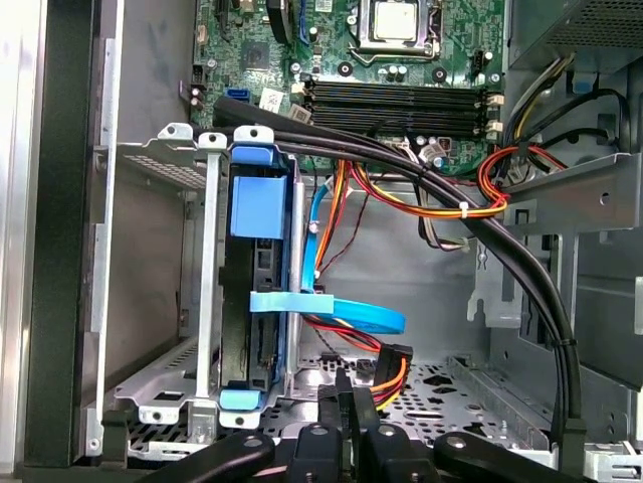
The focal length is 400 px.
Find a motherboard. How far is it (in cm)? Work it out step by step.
Location: (396, 69)
Edge pixels: (192, 87), (501, 87)
Apparent span = 501 - 192 = 309 px
Physical span ≈ 24.3 cm
Depth = focal length · physical span / apparent span = 400 · 24.3 / 309 = 31.5 cm
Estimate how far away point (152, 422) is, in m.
0.169
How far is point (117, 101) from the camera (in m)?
0.162
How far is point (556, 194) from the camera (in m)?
0.235
